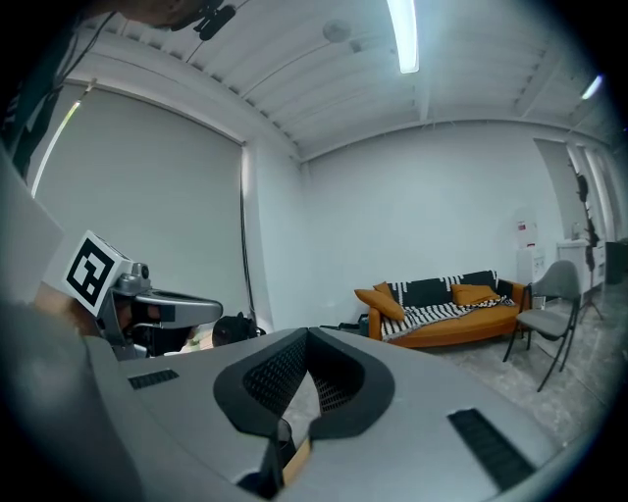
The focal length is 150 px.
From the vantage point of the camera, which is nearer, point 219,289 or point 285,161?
point 219,289

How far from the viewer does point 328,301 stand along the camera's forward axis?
2.146 m

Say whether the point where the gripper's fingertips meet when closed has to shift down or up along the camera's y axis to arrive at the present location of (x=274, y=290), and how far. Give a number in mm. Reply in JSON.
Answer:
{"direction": "down", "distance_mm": 298}

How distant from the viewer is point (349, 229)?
1.982 metres

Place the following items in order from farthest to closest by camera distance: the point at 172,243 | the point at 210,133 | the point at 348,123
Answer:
the point at 348,123, the point at 210,133, the point at 172,243

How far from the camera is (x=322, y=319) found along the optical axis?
2.082 meters

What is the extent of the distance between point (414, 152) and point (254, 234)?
2271mm

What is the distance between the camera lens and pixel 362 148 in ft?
6.064

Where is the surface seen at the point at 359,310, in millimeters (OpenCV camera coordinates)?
(685, 777, 1934)

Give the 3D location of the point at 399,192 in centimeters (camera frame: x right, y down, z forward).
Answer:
(114.7, -79.4, 165.3)

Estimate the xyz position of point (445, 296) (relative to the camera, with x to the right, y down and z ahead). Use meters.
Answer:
(1.559, 0.485, 1.321)

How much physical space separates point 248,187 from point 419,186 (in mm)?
2031

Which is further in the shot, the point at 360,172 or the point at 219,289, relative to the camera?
the point at 360,172

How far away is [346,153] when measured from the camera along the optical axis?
77.10 inches

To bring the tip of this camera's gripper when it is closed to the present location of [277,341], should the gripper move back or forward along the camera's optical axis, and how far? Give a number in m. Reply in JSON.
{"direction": "back", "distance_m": 0.019}

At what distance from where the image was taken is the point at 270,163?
157.4 centimetres

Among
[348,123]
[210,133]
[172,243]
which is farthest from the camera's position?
[348,123]

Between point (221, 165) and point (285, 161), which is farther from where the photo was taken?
point (285, 161)

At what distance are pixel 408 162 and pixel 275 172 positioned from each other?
174.2 centimetres

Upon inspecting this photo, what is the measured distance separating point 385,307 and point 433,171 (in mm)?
1795

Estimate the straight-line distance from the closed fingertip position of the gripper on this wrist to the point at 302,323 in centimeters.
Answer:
180.4

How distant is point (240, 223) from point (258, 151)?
2.740 feet

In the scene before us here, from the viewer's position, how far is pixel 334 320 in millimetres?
2047

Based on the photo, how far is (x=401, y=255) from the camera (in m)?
1.673

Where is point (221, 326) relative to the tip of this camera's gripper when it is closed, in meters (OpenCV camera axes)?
(-0.664, 0.495, 0.852)

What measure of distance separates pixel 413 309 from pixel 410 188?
145.9cm

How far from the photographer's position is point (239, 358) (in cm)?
6.2
